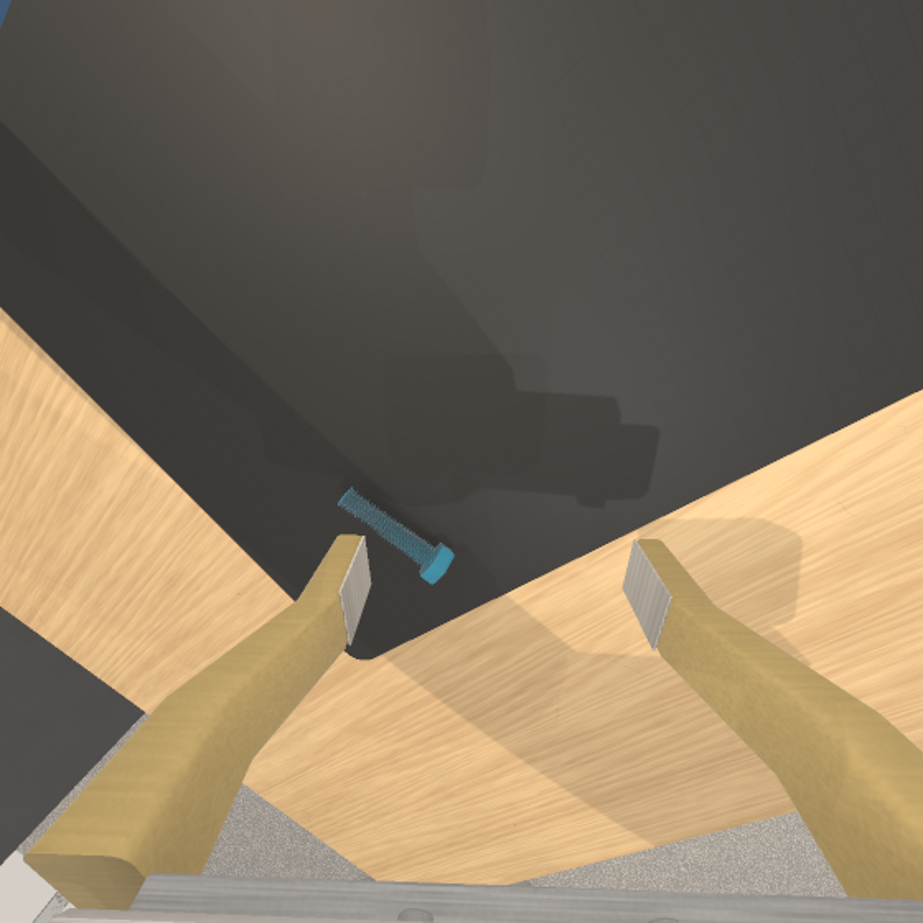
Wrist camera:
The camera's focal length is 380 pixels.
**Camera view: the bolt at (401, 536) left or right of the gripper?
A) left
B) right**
A) left

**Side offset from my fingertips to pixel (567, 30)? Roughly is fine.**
Right 2 cm

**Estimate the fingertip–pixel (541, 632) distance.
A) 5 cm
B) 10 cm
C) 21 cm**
B) 10 cm

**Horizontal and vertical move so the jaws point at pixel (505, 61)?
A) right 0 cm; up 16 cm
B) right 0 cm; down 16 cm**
A) right 0 cm; up 16 cm

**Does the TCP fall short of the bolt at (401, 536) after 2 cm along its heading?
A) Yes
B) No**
A) Yes

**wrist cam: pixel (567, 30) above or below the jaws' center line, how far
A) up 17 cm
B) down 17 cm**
A) up 17 cm

